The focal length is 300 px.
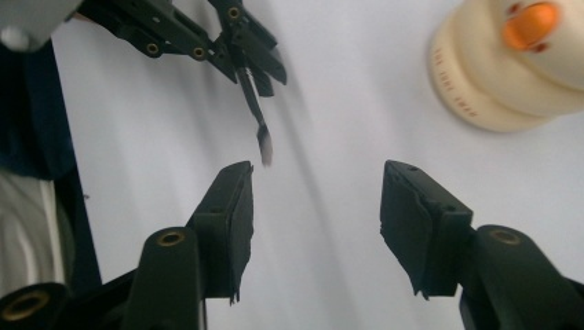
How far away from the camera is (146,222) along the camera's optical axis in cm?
19.0

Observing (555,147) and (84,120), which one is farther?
(555,147)

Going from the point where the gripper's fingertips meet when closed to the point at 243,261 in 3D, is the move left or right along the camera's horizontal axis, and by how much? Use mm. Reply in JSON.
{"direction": "left", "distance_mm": 22}

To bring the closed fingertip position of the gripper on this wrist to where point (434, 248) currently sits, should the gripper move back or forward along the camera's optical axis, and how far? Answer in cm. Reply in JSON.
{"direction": "back", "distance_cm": 4.1}

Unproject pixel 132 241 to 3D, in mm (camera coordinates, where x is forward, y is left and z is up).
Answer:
(187, 100, -48)

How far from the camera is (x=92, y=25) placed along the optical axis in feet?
0.687

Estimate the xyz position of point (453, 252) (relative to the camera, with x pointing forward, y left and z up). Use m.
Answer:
(0.071, -0.039, -0.021)

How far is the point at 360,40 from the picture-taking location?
22.8cm

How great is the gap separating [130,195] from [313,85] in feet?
0.476

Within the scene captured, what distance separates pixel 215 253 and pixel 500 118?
206mm

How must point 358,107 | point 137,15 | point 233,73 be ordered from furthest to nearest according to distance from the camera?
point 358,107 → point 233,73 → point 137,15

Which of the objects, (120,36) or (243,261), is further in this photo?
(120,36)

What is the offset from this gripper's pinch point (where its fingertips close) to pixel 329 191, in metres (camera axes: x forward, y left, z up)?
(0.092, -0.017, -0.012)

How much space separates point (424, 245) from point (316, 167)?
13.5 cm

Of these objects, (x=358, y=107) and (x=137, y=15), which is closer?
(x=137, y=15)

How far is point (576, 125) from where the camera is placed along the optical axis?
0.230 meters

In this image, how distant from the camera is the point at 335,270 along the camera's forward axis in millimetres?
195

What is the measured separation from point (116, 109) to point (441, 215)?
209 mm

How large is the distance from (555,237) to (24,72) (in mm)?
406

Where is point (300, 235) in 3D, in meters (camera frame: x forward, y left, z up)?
(0.197, -0.006, -0.047)

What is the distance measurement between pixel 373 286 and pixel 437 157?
0.101 metres

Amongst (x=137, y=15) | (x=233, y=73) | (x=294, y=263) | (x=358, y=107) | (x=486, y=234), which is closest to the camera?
(x=486, y=234)

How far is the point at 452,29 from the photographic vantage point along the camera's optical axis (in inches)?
7.83

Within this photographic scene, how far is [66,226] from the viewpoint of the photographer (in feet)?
0.788

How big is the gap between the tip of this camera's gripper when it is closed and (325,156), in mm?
98

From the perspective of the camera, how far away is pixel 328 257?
0.196 m

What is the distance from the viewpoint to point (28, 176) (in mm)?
228
